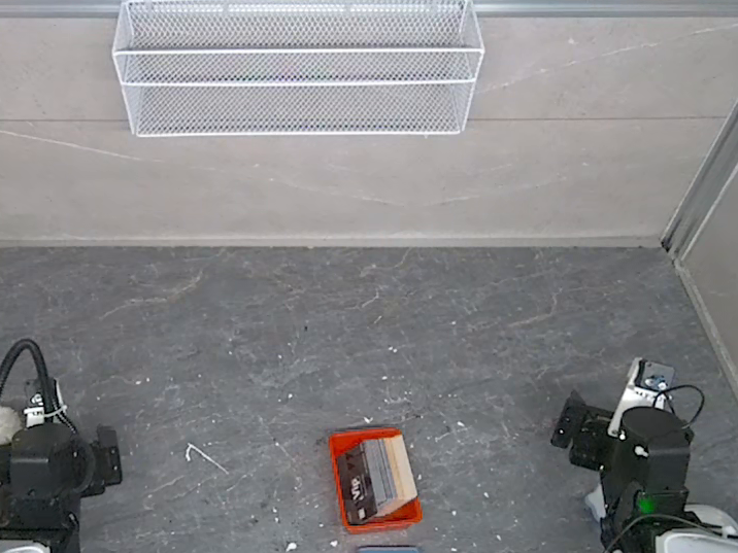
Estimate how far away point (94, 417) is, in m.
1.030
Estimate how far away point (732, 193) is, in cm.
116.0
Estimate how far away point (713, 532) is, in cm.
62.1
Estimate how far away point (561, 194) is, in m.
1.197
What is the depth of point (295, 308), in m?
1.151
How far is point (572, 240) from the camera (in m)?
1.268
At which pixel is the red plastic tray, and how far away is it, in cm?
(342, 443), 95.9 cm
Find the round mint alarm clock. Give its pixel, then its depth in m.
(709, 513), 0.904 m
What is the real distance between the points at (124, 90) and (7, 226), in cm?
44.6
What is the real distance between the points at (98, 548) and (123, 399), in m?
0.215
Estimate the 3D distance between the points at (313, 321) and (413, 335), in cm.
15.1
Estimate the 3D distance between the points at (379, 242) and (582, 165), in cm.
33.5
